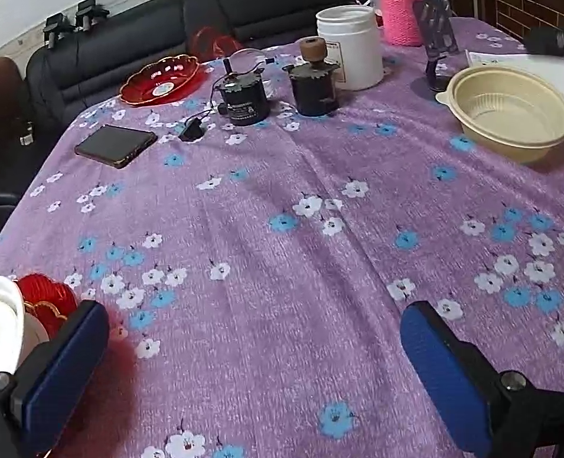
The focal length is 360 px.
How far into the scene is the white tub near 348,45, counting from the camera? ~42.4 centimeters.
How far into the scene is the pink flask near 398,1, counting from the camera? ~49.0 centimeters.
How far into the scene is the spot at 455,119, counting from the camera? ~37.4 centimeters.
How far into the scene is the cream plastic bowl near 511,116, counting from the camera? ~35.5 centimeters.
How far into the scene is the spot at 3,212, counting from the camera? ~105.5 centimeters.
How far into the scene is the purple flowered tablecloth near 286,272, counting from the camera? ~28.6 centimeters.
